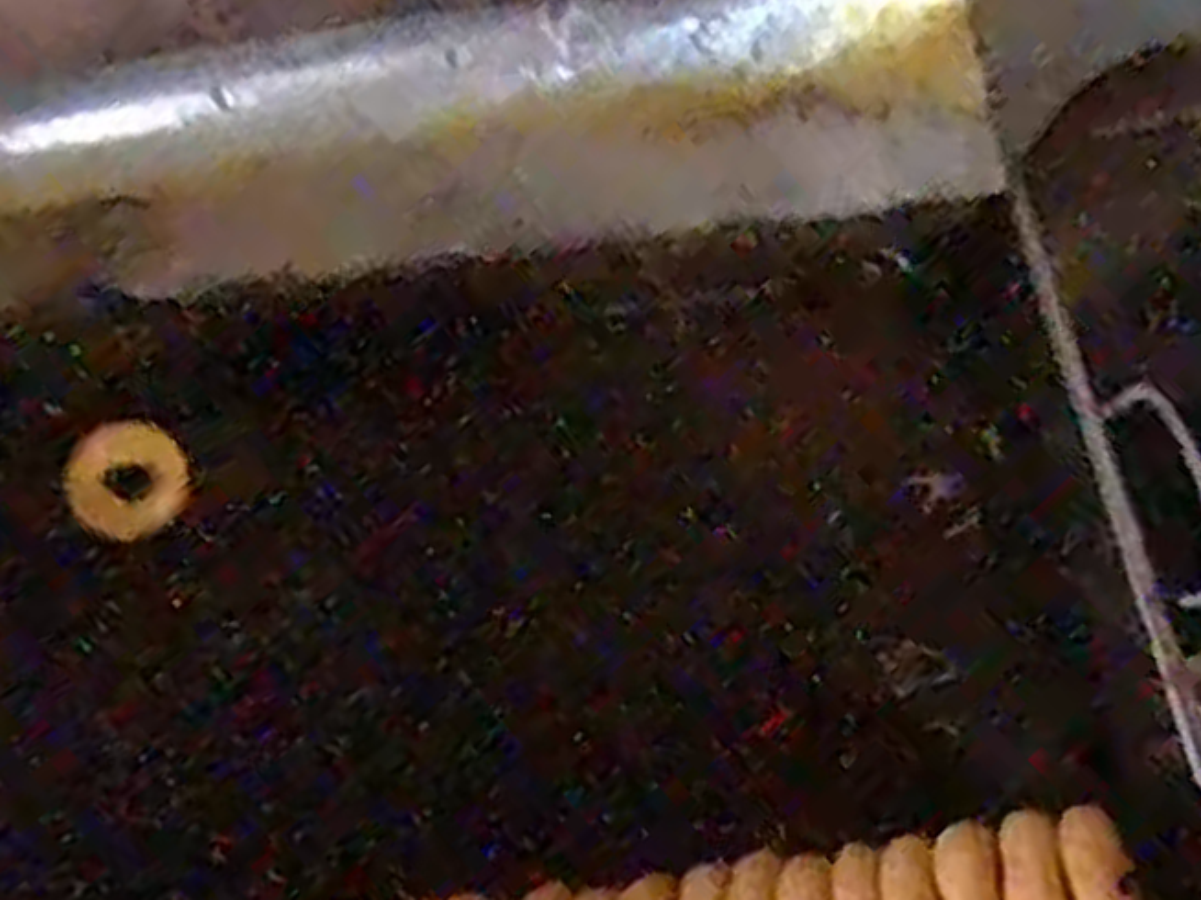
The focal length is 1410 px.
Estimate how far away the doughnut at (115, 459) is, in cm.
87.3
